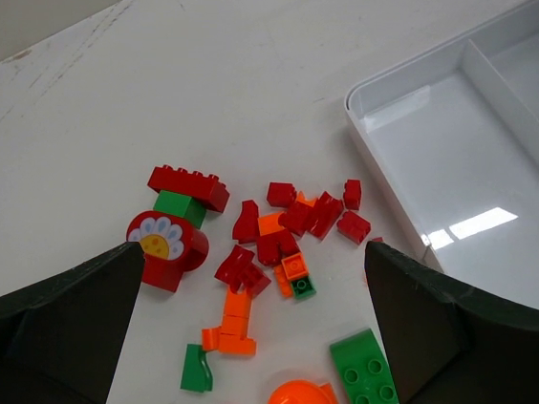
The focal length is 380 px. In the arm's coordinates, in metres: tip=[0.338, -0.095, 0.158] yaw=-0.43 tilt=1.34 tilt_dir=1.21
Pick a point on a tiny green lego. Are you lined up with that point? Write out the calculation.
Tiny green lego: pixel (359, 360)
Spot straight below the gripper: (313, 310)
Gap right in the image ~ 0.031 m
Gap up in the image ~ -0.036 m
Image right, in the arm's axes = (cos(yaw), sin(yaw)) = (cos(-0.43), sin(-0.43)) = (0.909, -0.417)
Image up, in the arm's axes = (-sin(yaw), cos(yaw)) = (0.417, 0.909)
Move = gap right * image right + gap up * image up = 0.031 * (0.909, -0.417) + (-0.036) * (0.417, 0.909) = (0.013, -0.046) m
New position = tip + move = (0.338, -0.095) + (0.013, -0.046) = (0.351, -0.141) m
Distance to move = sqrt(0.013**2 + (-0.046)**2) = 0.048 m
Lined up (within 0.02 m)? 0.048 >= 0.02, so no
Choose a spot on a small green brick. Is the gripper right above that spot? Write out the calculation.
Small green brick: pixel (302, 287)
Spot straight below the gripper: (313, 310)
Gap right in the image ~ -0.006 m
Gap up in the image ~ 0.016 m
Image right, in the arm's axes = (cos(yaw), sin(yaw)) = (cos(-0.43), sin(-0.43)) = (0.909, -0.417)
Image up, in the arm's axes = (-sin(yaw), cos(yaw)) = (0.417, 0.909)
Move = gap right * image right + gap up * image up = -0.006 * (0.909, -0.417) + 0.016 * (0.417, 0.909) = (0.001, 0.017) m
New position = tip + move = (0.338, -0.095) + (0.001, 0.017) = (0.339, -0.078) m
Distance to move = sqrt(0.001**2 + 0.017**2) = 0.017 m
Lined up (within 0.02 m)? 0.017 < 0.02, so yes
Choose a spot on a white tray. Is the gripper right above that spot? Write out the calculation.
White tray: pixel (461, 129)
Spot straight below the gripper: (313, 310)
Gap right in the image ~ 0.126 m
Gap up in the image ~ 0.128 m
Image right, in the arm's axes = (cos(yaw), sin(yaw)) = (cos(-0.43), sin(-0.43)) = (0.909, -0.417)
Image up, in the arm's axes = (-sin(yaw), cos(yaw)) = (0.417, 0.909)
Move = gap right * image right + gap up * image up = 0.126 * (0.909, -0.417) + 0.128 * (0.417, 0.909) = (0.168, 0.064) m
New position = tip + move = (0.338, -0.095) + (0.168, 0.064) = (0.506, -0.031) m
Distance to move = sqrt(0.168**2 + 0.064**2) = 0.180 m
Lined up (within 0.02 m)? 0.180 >= 0.02, so no
